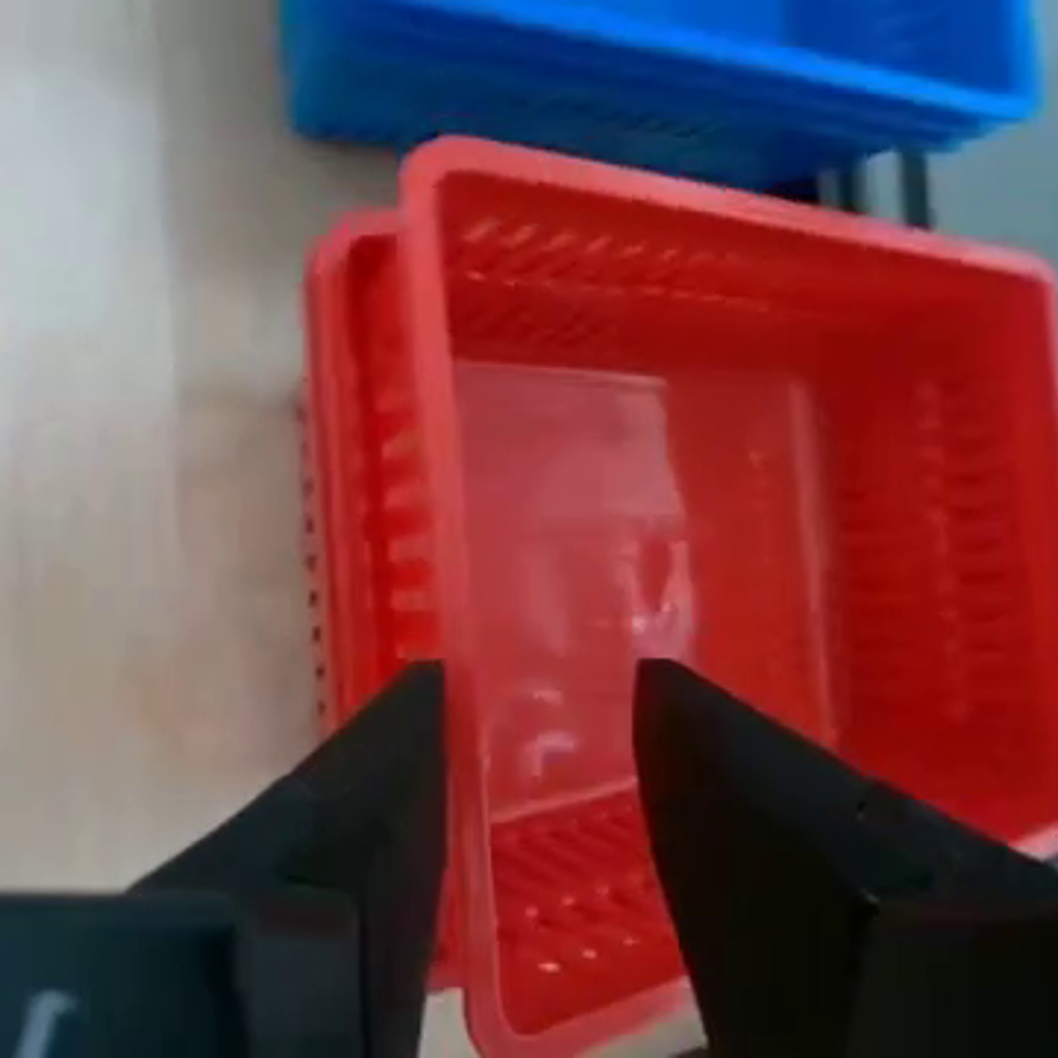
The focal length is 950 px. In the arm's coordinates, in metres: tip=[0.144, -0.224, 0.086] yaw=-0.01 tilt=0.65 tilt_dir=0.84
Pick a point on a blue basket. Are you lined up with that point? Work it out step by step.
Blue basket: at (747, 92)
Where the gripper would land if lowered vertically: (293, 677)
Error right in the picture ≈ 0.063 m
Error up in the picture ≈ 0.107 m
Picture right, in the arm's axes = (cos(yaw), sin(yaw)) = (cos(-0.01), sin(-0.01)) = (1.000, -0.010)
Picture up, in the arm's axes = (-sin(yaw), cos(yaw)) = (0.010, 1.000)
Move = error right · picture right + error up · picture up = 0.063 · (1.000, -0.010) + 0.107 · (0.010, 1.000) = (0.064, 0.106) m
Target = tip + move = (0.144, -0.224) + (0.064, 0.106) = (0.208, -0.118) m
Distance to move = √(0.064² + 0.106²) = 0.124 m
Lined up (within 0.02 m)? 0.124 ≥ 0.02, so no
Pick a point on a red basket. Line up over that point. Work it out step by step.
Red basket: at (700, 436)
Where the gripper would land if lowered vertically: (293, 677)
Error right in the picture ≈ 0.088 m
Error up in the picture ≈ 0.054 m
Picture right, in the arm's axes = (cos(yaw), sin(yaw)) = (cos(-0.01), sin(-0.01)) = (1.000, -0.010)
Picture up, in the arm's axes = (-sin(yaw), cos(yaw)) = (0.010, 1.000)
Move = error right · picture right + error up · picture up = 0.088 · (1.000, -0.010) + 0.054 · (0.010, 1.000) = (0.089, 0.053) m
Target = tip + move = (0.144, -0.224) + (0.089, 0.053) = (0.233, -0.171) m
Distance to move = √(0.089² + 0.053²) = 0.104 m
Lined up to begin with (within 0.02 m)? 0.104 ≥ 0.02, so no
